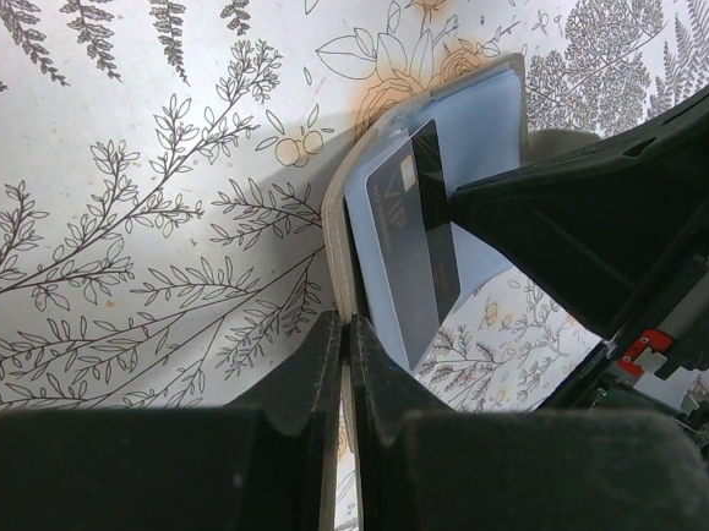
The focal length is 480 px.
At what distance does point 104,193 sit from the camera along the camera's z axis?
0.425ft

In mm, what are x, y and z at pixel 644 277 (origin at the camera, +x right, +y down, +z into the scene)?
(93, 4, 153)

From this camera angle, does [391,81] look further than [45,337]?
Yes

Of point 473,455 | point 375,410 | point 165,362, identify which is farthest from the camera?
point 165,362

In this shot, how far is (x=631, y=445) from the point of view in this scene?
33 mm

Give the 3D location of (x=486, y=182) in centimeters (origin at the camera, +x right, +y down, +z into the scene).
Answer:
(5.3, -3.3, 19.2)

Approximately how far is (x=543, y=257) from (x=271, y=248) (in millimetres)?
101

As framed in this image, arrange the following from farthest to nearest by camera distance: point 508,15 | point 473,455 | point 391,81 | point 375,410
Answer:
point 508,15, point 391,81, point 375,410, point 473,455

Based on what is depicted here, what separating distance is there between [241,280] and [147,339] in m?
0.035

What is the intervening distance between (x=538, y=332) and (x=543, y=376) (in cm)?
4.4

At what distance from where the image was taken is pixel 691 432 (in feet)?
0.109

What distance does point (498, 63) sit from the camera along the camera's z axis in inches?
8.17

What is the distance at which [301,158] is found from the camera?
165 millimetres

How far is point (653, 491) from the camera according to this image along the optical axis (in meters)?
0.031

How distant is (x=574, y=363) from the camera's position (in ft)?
1.200

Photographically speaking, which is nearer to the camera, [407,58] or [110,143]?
[110,143]

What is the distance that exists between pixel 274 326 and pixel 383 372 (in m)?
0.090

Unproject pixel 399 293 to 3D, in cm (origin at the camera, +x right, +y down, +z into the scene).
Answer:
(1.6, 1.0, 17.2)

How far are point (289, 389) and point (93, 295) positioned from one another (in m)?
0.081

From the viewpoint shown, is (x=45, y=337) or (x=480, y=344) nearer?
(x=45, y=337)

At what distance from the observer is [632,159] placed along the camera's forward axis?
0.463ft

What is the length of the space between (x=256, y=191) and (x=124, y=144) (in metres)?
0.043

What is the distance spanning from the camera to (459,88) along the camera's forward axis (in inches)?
7.58
